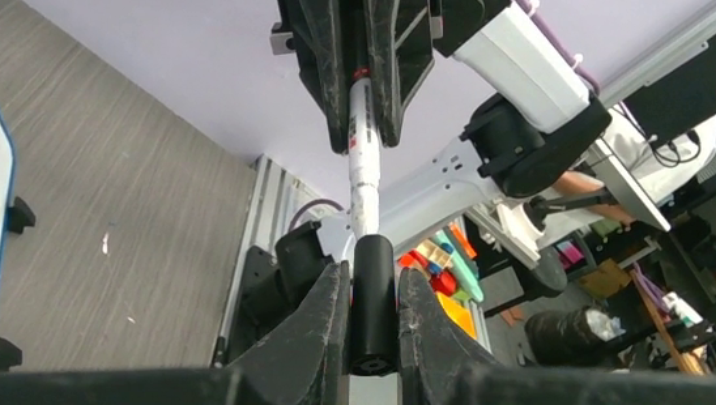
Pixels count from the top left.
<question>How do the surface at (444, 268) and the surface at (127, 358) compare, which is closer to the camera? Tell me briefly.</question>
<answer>Should be the surface at (127, 358).</answer>
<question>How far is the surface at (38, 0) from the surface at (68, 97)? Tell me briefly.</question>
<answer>Just about 17.3cm.</answer>
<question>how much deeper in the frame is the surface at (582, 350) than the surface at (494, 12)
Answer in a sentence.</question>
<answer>Depth difference is 281.4cm.</answer>
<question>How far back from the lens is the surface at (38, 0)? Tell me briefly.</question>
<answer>Looks like 76.2cm.</answer>
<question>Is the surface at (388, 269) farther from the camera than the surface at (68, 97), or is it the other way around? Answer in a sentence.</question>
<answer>The surface at (68, 97), it's more distant.</answer>
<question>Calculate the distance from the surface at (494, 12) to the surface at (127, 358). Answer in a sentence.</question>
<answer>The distance is about 45.0cm.</answer>
